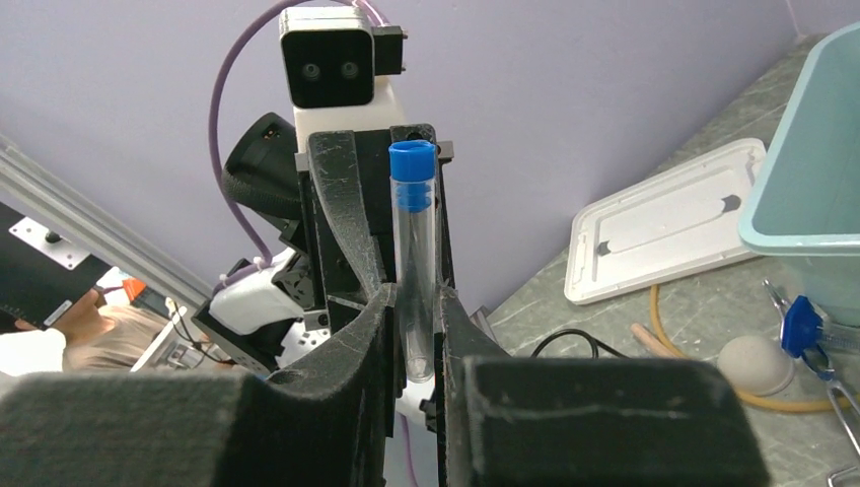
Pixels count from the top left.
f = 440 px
Q1. To pan the camera from the white ball toward the blue cap seen at 410,152, which way should it not turn, right or left?
A1. right

Q2. In the camera view, does sliding the white ball toward the blue cap seen at 410,152 mean moving it left or right?
A2. left

